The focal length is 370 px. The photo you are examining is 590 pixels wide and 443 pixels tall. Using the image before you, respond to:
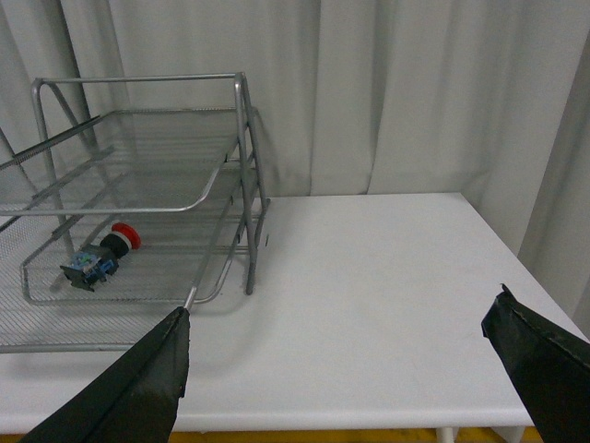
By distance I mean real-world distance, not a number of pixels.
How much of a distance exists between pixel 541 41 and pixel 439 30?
15.1cm

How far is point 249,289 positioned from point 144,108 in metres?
0.386

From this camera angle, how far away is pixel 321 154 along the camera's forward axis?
0.688 meters

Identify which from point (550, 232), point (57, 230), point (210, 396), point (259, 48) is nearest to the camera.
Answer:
point (210, 396)

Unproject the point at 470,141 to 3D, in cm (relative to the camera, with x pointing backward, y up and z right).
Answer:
(-67.4, 15.6, 32.3)

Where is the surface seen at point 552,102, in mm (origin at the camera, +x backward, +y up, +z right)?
(-571, 193, 404)

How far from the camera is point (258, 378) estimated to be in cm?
38.7

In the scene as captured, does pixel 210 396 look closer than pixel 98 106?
Yes

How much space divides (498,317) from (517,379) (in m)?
0.015

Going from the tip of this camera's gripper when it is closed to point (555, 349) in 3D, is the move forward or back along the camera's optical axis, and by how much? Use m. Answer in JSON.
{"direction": "back", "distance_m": 0.024}

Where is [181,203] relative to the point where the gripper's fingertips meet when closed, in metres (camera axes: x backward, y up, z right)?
(-0.286, 0.046, -0.128)

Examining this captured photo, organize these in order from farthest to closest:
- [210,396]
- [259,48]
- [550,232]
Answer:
[550,232] → [259,48] → [210,396]

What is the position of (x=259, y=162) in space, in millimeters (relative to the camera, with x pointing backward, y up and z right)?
(-626, 107, -61)

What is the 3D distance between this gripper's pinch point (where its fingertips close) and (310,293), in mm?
407

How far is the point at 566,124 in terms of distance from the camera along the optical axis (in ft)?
2.045

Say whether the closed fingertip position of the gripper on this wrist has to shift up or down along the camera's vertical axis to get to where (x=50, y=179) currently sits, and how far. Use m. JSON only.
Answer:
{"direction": "up", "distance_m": 0.085}

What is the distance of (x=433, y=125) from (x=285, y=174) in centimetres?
28.7

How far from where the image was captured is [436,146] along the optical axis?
677mm

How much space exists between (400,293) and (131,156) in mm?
519

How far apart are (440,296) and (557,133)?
392 millimetres

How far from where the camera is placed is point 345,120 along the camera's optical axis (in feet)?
2.131

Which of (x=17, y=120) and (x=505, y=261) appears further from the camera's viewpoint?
(x=17, y=120)

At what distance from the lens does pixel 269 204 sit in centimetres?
72.0

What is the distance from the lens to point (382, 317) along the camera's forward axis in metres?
0.457

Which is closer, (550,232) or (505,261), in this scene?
(505,261)

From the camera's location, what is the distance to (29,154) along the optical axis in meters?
0.468

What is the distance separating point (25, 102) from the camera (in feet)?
2.088
